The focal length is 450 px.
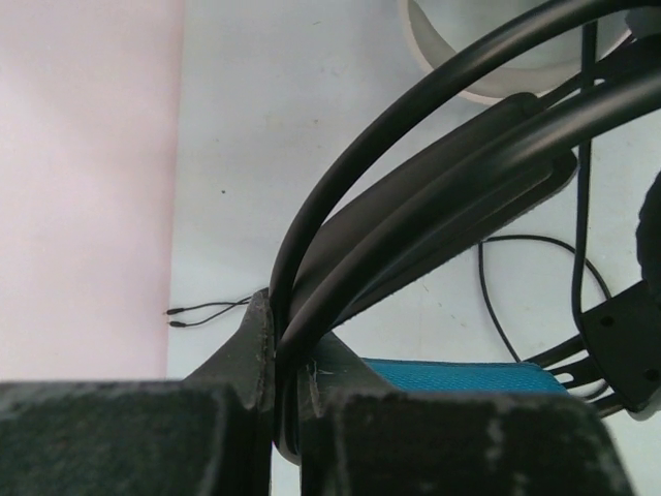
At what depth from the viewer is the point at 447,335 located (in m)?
0.418

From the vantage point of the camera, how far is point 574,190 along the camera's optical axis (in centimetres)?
35.6

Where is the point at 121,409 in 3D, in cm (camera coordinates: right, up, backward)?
(-1.6, -1.2, -3.2)

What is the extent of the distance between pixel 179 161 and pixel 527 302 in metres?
0.485

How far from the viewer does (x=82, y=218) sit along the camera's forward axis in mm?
538

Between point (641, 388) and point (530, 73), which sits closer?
point (641, 388)

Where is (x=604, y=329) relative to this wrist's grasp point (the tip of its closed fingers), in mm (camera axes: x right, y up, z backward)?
(123, -14, -36)

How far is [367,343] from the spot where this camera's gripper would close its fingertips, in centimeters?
33.3

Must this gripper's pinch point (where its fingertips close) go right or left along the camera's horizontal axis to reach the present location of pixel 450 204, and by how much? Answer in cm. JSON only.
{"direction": "right", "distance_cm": 3.4}

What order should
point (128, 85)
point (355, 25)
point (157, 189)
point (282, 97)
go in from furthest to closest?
point (157, 189), point (128, 85), point (282, 97), point (355, 25)

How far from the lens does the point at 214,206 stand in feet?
1.928

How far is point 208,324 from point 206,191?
185 millimetres

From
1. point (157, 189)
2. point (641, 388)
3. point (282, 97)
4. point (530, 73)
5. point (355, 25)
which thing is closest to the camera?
point (641, 388)

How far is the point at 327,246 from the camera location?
105 millimetres

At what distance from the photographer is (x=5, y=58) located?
1.453ft

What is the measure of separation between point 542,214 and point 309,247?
315 millimetres

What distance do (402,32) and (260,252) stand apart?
0.287m

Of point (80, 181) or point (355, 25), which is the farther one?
point (80, 181)

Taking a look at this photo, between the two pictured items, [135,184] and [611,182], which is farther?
[135,184]

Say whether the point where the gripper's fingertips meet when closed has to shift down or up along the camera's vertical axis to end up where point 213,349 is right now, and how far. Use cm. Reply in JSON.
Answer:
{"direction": "down", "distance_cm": 12.4}

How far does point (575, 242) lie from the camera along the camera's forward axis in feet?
1.149

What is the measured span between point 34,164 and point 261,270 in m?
0.290

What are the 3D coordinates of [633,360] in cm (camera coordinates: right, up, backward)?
(11.3, -4.2, -17.4)

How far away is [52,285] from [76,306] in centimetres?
4.4

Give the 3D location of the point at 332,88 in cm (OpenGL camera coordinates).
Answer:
(0.0, 16.9, -47.2)

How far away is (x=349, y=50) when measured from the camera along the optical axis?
458 millimetres

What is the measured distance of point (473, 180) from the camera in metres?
0.074
